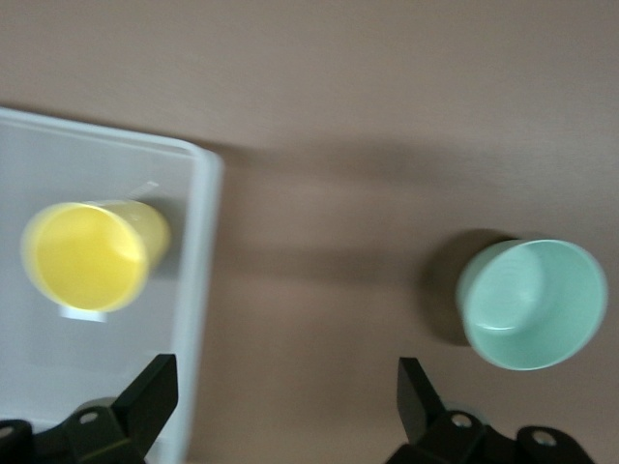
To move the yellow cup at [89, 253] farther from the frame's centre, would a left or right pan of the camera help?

right

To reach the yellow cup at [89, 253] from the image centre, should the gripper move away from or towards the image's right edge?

away from

